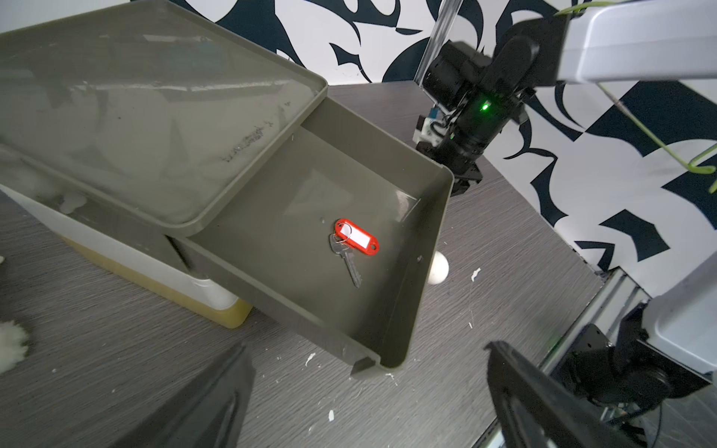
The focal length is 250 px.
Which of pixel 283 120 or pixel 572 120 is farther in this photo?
pixel 572 120

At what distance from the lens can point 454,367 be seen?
1.147ft

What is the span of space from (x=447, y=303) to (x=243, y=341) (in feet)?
0.976

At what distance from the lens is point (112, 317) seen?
0.275m

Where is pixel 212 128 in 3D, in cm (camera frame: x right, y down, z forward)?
(-11.7, -6.2, 19.1)

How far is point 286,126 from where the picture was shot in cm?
20.6

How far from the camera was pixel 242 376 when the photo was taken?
3.64 inches

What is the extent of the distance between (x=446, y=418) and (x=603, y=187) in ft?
1.891

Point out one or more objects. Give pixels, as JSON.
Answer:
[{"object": "white ball", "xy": [439, 269]}, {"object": "drawer", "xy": [424, 232]}]

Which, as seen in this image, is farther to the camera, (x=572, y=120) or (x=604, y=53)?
(x=572, y=120)

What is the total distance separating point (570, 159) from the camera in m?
0.592

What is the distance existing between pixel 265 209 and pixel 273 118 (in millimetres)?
75

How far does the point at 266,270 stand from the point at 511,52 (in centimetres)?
29.9

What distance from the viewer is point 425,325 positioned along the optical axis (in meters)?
0.371

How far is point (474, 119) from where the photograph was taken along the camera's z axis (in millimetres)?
311

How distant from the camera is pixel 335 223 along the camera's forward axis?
0.248 metres

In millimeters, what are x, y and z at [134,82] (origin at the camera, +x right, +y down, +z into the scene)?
(-179, -97, 193)

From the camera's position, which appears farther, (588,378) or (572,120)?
(572,120)
